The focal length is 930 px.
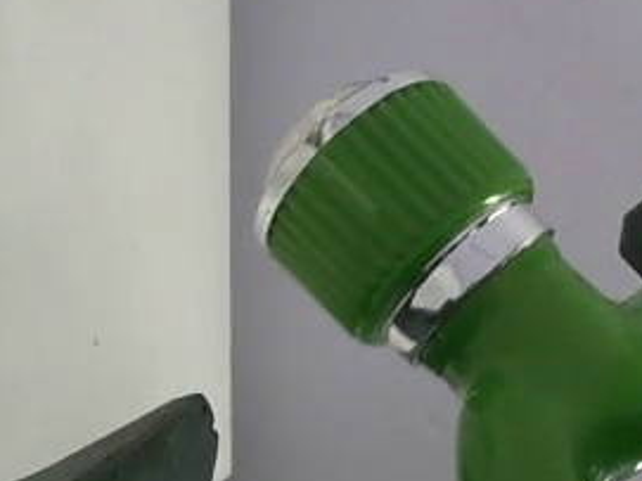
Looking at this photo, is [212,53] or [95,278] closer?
[95,278]

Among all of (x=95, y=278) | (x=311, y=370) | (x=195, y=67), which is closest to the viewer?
(x=95, y=278)

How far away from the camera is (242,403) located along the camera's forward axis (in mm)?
824

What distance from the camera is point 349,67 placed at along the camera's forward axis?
32.00 inches

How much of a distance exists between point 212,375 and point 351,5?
1.094ft

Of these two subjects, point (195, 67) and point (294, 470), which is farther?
point (294, 470)

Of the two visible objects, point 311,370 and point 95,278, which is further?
point 311,370

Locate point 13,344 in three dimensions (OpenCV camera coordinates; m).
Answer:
(-0.126, 0.044, 0.411)

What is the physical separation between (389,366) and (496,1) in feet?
1.070

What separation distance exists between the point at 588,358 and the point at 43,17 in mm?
377

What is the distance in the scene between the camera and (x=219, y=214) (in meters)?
0.743

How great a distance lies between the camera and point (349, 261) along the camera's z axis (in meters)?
0.131

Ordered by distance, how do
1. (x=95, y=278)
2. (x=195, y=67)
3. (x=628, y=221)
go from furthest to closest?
1. (x=195, y=67)
2. (x=95, y=278)
3. (x=628, y=221)

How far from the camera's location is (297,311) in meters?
0.818

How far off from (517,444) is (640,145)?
71.3 centimetres

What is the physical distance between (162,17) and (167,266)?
6.07 inches

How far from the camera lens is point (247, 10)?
82.3 cm

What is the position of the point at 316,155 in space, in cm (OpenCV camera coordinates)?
(0.0, -1.2, 13.2)

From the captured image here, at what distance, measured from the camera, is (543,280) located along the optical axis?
127 mm

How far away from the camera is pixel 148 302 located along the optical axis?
579 millimetres

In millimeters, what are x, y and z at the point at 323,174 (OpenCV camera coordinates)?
(1, -9, 132)

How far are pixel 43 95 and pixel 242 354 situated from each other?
416mm

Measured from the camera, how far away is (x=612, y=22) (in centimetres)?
77.9
